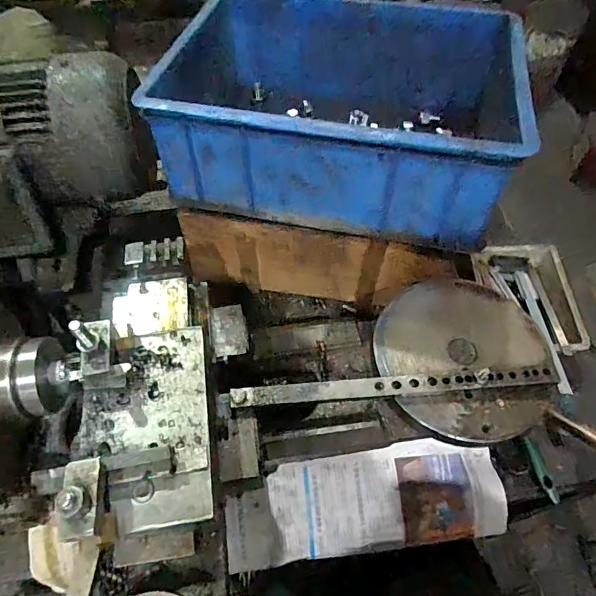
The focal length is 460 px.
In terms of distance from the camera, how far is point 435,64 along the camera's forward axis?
642 mm

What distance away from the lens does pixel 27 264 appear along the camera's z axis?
619mm

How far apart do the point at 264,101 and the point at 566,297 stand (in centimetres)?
52.9

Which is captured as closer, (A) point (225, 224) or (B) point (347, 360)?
(B) point (347, 360)

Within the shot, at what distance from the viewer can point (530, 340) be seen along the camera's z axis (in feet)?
1.69

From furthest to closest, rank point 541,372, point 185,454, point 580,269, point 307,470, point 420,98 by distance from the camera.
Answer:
point 580,269 > point 420,98 > point 307,470 > point 541,372 > point 185,454

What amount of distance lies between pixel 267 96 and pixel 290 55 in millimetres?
66

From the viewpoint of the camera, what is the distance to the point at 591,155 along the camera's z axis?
1756mm

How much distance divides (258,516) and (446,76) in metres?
0.62

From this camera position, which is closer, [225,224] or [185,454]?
[185,454]

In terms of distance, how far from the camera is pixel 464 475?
1.785 ft

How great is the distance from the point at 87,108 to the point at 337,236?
0.34 metres

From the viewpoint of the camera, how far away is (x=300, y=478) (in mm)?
539

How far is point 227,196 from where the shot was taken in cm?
54.9

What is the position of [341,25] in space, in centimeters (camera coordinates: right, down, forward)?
(6.1, -38.5, 64.8)

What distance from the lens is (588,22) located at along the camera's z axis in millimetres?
2053

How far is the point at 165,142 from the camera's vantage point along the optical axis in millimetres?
504

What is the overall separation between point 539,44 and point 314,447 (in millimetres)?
2283

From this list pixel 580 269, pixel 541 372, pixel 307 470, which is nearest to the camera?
pixel 541 372

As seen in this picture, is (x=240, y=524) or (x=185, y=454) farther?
(x=240, y=524)

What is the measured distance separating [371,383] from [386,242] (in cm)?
18.7

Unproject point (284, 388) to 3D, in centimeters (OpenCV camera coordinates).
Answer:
(-1.4, 9.2, 47.0)

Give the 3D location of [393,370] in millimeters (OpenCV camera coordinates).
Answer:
(102, 78, 498)
